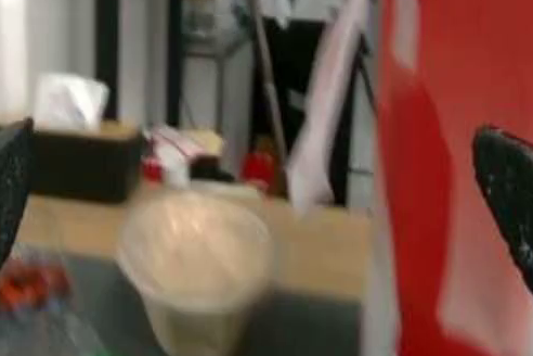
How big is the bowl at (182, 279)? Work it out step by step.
Physical size ~ 15.7 cm
Edges: (154, 333), (225, 201)
Size in pixels = sqrt((225 - 154)**2 + (333 - 201)**2) = 150 px
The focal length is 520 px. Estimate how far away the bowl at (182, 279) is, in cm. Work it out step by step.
Depth = focal length * physical size / size in pixels = 520 * 15.7 / 150 = 54.4 cm
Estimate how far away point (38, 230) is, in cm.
69.8
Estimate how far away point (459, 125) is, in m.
0.209
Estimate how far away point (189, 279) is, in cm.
55.4
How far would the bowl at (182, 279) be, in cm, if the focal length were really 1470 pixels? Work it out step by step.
Depth = focal length * physical size / size in pixels = 1470 * 15.7 / 150 = 153.9 cm
